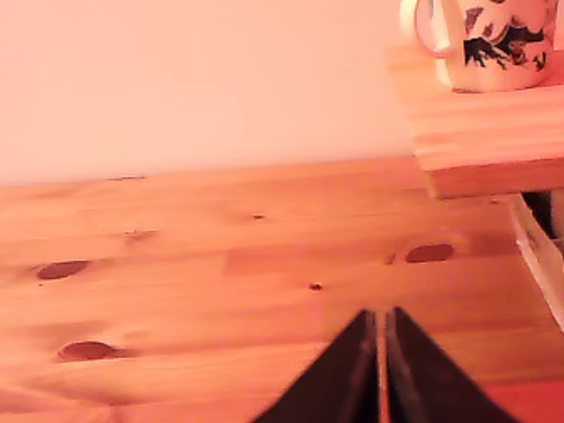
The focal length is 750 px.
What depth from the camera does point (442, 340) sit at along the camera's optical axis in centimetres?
48.0

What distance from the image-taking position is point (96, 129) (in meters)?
0.78

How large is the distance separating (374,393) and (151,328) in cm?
44.4

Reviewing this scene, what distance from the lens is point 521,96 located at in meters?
0.44

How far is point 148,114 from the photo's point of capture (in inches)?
30.24

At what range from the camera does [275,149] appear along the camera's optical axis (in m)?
0.77

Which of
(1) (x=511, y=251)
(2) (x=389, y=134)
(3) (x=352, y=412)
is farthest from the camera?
(2) (x=389, y=134)

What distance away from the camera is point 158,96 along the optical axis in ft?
2.49

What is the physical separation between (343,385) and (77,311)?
0.50 meters

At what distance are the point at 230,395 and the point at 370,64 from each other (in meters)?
0.38

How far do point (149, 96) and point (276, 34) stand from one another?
0.14 metres

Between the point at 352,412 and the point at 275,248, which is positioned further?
the point at 275,248

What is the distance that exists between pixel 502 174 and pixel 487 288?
201 mm

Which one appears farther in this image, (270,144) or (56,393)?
(270,144)

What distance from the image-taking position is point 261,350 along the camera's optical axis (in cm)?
49.8

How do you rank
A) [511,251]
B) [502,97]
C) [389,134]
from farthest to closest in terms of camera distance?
[389,134]
[511,251]
[502,97]

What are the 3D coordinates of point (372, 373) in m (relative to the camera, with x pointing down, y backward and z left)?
(0.024, -0.112, -0.013)

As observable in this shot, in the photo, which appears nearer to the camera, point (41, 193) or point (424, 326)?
point (424, 326)

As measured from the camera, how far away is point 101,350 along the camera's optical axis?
524mm

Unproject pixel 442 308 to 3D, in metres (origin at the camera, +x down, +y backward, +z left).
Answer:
(0.067, -0.514, -0.110)

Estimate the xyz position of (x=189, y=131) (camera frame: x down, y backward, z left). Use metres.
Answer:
(-0.081, -0.772, 0.092)

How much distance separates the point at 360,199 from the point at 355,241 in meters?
0.09

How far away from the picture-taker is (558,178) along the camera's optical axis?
1.127ft
